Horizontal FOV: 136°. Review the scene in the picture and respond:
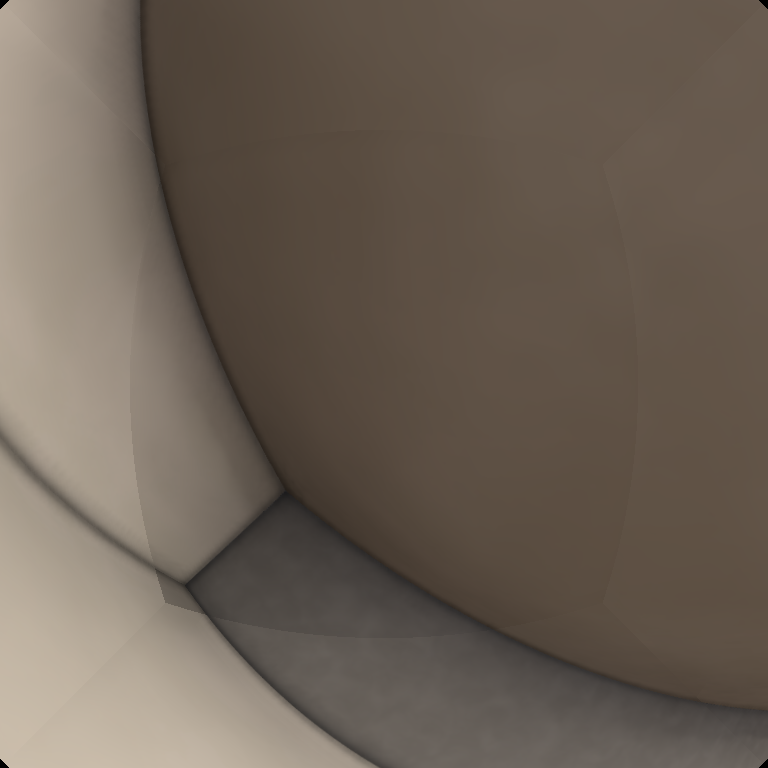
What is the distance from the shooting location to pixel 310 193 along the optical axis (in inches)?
5.64

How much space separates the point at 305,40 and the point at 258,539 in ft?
2.235

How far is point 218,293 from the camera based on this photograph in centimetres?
28.4

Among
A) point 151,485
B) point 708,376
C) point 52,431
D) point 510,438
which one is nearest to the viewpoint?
point 708,376

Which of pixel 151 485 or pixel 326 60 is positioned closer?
pixel 326 60

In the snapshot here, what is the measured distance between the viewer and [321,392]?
0.258 metres

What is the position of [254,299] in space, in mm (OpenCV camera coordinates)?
(-105, -69, 242)

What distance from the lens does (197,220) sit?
0.762 feet

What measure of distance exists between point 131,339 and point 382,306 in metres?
0.313

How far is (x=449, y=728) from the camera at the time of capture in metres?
0.276

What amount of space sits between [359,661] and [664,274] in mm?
574

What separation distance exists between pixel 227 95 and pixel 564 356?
9.39 inches

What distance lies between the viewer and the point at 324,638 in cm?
40.5

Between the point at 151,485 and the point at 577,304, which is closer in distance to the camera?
the point at 577,304

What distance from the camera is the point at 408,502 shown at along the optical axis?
0.915ft

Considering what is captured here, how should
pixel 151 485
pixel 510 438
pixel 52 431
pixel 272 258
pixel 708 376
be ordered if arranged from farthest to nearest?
pixel 151 485 > pixel 52 431 > pixel 272 258 > pixel 510 438 > pixel 708 376

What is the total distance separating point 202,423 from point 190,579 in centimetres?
34.6

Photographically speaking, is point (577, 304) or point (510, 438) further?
point (510, 438)

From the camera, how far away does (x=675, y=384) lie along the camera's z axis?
0.085 m

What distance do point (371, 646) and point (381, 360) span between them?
1.568 ft

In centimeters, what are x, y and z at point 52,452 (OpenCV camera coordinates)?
(-38.3, 7.9, 22.6)

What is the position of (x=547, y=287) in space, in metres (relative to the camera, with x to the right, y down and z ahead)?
(0.059, -0.035, 0.103)

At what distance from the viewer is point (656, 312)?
7.9 centimetres
